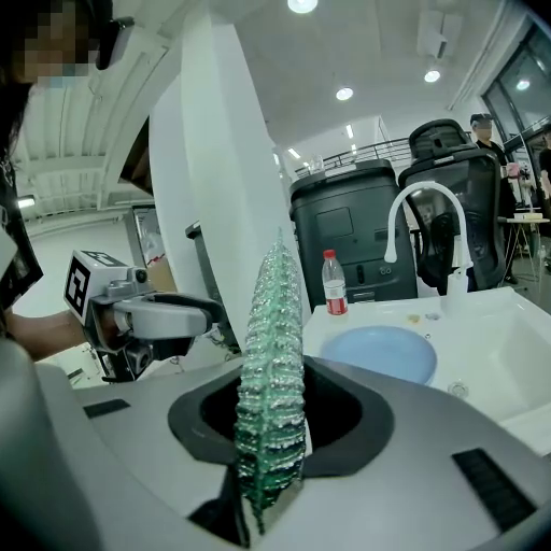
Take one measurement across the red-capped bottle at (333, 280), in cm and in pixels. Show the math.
Real size ~ 19.5 cm
Edges: (330, 249), (337, 315)
Size in pixels = sqrt((337 - 330)**2 + (315 - 249)**2) = 66 px
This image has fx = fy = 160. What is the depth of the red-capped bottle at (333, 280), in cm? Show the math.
Distance = focal length * real size / size in pixels = 160 * 19.5 / 66 = 47.3 cm
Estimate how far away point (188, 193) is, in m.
1.13
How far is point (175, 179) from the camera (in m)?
1.06
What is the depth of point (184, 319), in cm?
13.2
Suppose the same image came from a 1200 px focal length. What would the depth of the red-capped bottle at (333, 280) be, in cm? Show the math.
Distance = focal length * real size / size in pixels = 1200 * 19.5 / 66 = 354.5 cm
